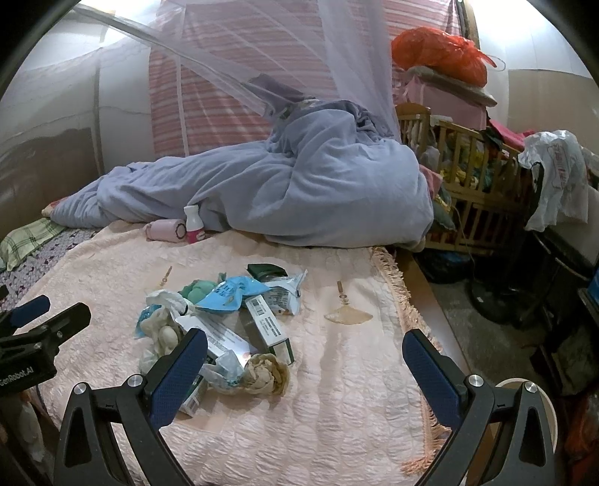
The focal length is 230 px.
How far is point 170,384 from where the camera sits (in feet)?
0.221

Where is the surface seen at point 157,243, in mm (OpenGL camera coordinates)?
(-410, 61, -563)

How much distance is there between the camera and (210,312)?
28.9cm

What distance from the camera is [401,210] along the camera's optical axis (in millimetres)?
388

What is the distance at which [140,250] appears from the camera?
0.535m

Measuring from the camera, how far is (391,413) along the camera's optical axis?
0.686 feet

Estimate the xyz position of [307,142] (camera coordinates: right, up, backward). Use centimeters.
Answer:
(1.3, 25.7, -43.8)

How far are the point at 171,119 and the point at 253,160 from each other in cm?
134.0

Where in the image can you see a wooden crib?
(468,187)

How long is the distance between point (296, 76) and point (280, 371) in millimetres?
688

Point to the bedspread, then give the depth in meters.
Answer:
[356, 393], 0.231 meters

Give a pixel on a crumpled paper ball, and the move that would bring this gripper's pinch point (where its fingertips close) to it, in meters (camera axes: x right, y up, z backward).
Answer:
(266, 374), offset (-0.038, -0.079, -0.092)

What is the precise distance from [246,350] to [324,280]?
0.200 meters

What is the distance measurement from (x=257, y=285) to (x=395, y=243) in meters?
0.308

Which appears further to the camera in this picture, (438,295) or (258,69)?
(438,295)

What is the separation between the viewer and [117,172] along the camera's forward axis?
33.75 inches

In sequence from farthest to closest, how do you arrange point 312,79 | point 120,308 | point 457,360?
point 312,79, point 120,308, point 457,360

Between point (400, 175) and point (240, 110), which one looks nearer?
point (400, 175)

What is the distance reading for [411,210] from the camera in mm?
391

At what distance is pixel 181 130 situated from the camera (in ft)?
3.887
